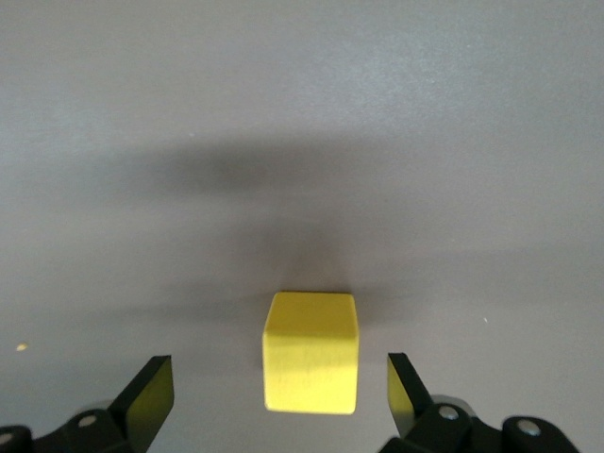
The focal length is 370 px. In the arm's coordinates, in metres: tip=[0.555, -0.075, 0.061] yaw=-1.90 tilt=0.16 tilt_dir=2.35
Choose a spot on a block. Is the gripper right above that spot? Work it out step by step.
Block: pixel (311, 352)
Going straight down, the gripper lands at: (288, 322)
Error right in the image ≈ 0.012 m
Error up in the image ≈ -0.012 m
Image right, in the arm's axes = (cos(yaw), sin(yaw)) = (cos(-1.90), sin(-1.90)) = (-0.323, -0.946)
Image up, in the arm's axes = (-sin(yaw), cos(yaw)) = (0.946, -0.323)
Move = error right * image right + error up * image up = 0.012 * (-0.323, -0.946) + (-0.012) * (0.946, -0.323) = (-0.015, -0.007) m
Goal = tip + move = (0.555, -0.075) + (-0.015, -0.007) = (0.540, -0.082) m
Length of the move = sqrt((-0.015)^2 + (-0.007)^2) = 0.017 m
Lined up (within 0.02 m)? 0.017 < 0.02, so yes
